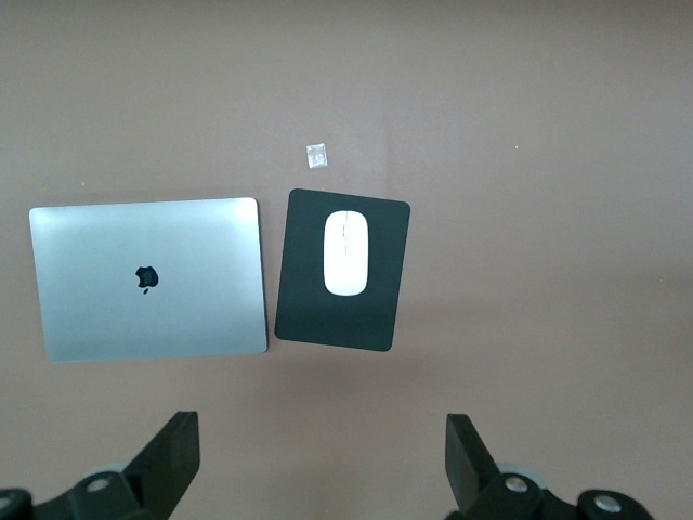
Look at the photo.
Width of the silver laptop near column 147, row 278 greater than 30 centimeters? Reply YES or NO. NO
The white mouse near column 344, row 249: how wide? I'd estimate 5.8 centimeters.
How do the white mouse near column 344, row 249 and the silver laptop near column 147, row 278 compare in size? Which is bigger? The silver laptop, at its longest.
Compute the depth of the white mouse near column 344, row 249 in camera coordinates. The white mouse near column 344, row 249 sits about 56.6 centimeters away.
